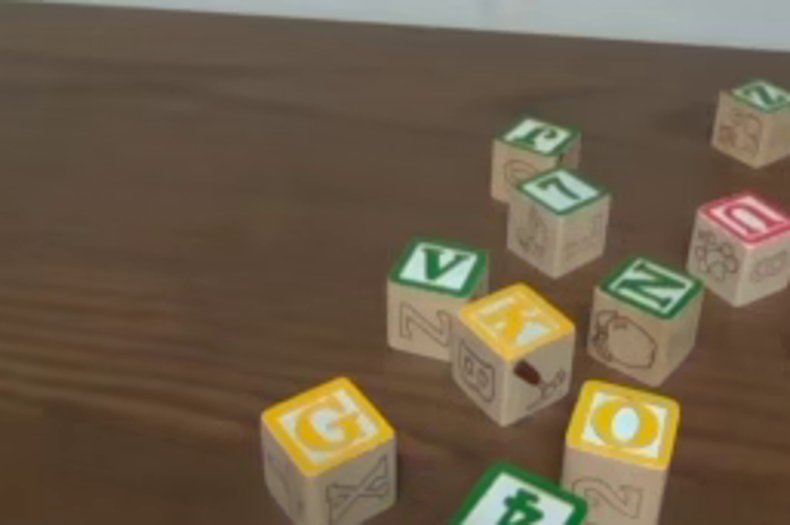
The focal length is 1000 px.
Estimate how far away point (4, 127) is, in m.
0.504
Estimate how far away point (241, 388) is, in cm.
34.5
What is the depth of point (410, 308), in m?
0.352
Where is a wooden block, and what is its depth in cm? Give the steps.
Location: (625, 422)
Edge pixels: (567, 447), (669, 469)
Size in the image = √((669 − 567)² + (469 − 447)²) = 104 px
Real size ≈ 2.9 cm
Depth = focal length × real size / size in the image = 1000 × 2.9 / 104 = 27.9 cm
